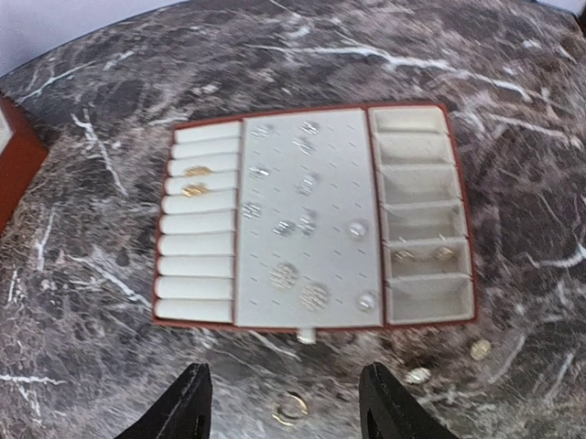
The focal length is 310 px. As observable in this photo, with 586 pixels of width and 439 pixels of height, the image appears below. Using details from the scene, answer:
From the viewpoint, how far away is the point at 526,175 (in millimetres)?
196

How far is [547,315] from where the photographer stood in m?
0.165

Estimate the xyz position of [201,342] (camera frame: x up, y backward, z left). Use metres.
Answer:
(-0.087, -0.208, 0.059)

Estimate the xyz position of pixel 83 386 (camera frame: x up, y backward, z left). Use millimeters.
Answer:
(-147, -212, 178)

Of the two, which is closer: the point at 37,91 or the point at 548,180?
the point at 548,180

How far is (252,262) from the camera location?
0.194 m

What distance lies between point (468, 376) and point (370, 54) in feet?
0.895

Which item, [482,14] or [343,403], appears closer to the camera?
[343,403]

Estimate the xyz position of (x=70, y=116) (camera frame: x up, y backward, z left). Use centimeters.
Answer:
(12.8, -31.0, 26.3)

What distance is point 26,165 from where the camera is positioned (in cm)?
27.9

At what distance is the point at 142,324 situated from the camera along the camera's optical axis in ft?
0.720

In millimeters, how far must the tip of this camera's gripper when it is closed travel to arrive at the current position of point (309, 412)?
117

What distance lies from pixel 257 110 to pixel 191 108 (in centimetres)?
6.5

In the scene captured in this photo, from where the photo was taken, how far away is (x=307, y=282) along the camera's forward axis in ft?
0.604

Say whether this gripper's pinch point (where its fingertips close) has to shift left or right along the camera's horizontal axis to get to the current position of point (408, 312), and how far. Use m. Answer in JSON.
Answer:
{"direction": "right", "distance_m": 0.073}

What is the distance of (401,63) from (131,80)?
0.283 m

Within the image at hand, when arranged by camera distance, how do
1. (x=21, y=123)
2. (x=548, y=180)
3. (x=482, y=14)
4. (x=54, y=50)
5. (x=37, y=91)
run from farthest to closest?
(x=54, y=50) → (x=37, y=91) → (x=21, y=123) → (x=482, y=14) → (x=548, y=180)

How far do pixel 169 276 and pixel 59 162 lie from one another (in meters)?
0.222

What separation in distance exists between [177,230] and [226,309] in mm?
67

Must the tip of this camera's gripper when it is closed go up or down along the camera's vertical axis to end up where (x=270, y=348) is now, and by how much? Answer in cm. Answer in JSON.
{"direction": "down", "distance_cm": 3.4}

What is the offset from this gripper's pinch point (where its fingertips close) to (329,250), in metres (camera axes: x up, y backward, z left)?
(0.034, -0.094, -0.027)

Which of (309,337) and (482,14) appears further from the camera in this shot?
(482,14)

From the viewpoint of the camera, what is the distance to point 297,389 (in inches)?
7.38

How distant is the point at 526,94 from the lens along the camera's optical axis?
214 mm

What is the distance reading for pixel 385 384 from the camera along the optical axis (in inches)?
3.00

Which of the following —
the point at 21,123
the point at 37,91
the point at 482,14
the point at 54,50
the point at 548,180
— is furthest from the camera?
the point at 54,50

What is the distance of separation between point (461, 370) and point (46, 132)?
49.8 centimetres
